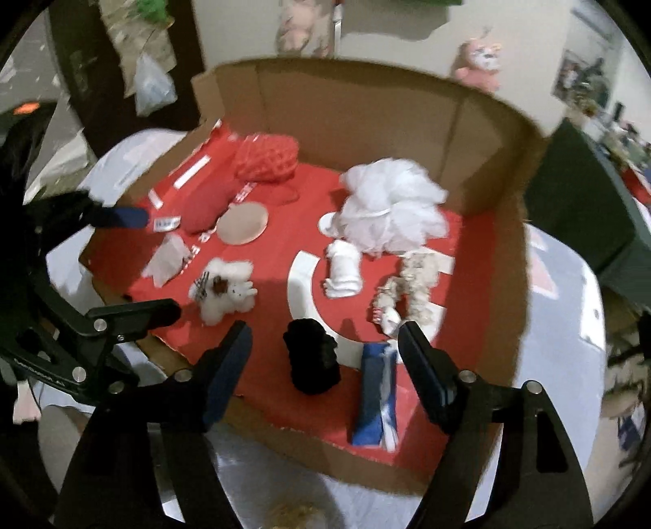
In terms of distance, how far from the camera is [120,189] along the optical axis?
310 mm

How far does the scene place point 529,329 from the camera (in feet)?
0.570

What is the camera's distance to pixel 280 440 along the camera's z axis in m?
0.120

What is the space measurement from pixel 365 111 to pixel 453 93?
0.087 meters

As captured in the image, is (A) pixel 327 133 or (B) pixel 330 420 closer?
(B) pixel 330 420

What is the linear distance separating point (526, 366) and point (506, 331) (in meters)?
0.094

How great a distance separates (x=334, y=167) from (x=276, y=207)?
0.086 metres

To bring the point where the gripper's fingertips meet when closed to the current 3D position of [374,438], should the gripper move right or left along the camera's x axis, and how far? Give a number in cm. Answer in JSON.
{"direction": "right", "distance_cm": 3.2}

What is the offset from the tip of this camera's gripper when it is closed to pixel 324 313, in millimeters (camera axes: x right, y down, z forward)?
(-1, 5, 65)

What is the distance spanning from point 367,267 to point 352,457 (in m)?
0.153

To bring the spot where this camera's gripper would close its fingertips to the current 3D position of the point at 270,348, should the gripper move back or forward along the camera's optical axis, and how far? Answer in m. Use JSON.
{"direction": "forward", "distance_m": 0.050}

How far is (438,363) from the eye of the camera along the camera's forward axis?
0.079 m

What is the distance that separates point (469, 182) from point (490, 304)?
124 mm

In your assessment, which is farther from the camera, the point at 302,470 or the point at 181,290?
the point at 181,290

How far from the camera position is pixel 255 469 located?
5.12 inches

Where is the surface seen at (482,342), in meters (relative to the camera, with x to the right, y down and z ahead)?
(0.115, 0.060, 0.148)

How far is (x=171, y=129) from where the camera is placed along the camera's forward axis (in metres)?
1.067

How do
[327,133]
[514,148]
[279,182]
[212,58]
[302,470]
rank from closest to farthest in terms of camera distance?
1. [302,470]
2. [514,148]
3. [327,133]
4. [279,182]
5. [212,58]

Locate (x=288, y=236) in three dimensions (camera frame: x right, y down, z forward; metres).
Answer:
(-0.033, -0.022, 0.236)

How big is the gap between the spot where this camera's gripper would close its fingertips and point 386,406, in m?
0.072

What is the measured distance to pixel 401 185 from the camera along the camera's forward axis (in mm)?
187

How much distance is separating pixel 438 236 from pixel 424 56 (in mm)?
972

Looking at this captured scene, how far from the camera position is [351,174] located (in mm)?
209

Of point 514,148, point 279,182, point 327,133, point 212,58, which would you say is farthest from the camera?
point 212,58

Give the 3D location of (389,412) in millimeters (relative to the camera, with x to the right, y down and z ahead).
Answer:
(43, 99, 138)

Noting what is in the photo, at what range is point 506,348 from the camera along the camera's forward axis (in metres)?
0.113

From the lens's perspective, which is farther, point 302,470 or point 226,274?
point 226,274
